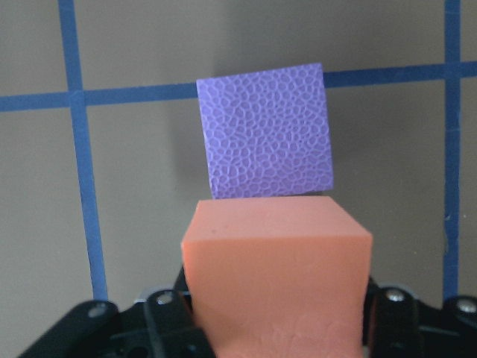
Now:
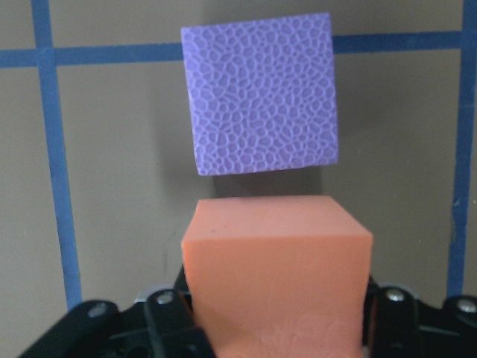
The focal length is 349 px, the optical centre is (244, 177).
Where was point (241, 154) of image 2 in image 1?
[249, 183]
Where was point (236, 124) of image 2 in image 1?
[245, 158]
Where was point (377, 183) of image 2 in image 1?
[374, 201]
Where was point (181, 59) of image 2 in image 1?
[195, 98]
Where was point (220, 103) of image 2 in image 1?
[230, 141]
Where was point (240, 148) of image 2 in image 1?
[248, 178]
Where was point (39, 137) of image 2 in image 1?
[71, 168]
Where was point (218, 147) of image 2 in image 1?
[230, 178]
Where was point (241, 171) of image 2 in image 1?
[250, 197]
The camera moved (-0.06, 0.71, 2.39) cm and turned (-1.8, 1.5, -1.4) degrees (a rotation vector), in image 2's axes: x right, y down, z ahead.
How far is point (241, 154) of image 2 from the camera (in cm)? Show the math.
Same point in image 1: (249, 183)
Lens distortion: small
Without the rotation = (249, 183) rotated by (1.8, -1.5, 1.4) degrees = (240, 172)
Disparity in y = 172 − 154 = 18 px
Pixels from centre = 172 − 177 = -5 px
Depth = (focal length × move down − pixels from centre × move ahead) ÷ disparity = (349 × 0.71 − (-5) × 2.39) ÷ 18 = (247.79 − (-11.95)) ÷ 18 = 259.74 ÷ 18 = 14.4 cm
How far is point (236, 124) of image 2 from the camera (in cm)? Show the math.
Same point in image 1: (245, 158)
Lens distortion: small
Without the rotation = (245, 158) rotated by (1.8, -1.5, 1.4) degrees = (236, 147)
Disparity in y = 147 − 124 = 23 px
Pixels from centre = 147 − 177 = -30 px
Depth = (focal length × move down − pixels from centre × move ahead) ÷ disparity = (349 × 0.71 − (-30) × 2.39) ÷ 23 = (247.79 − (-71.7)) ÷ 23 = 319.49 ÷ 23 = 13.9 cm
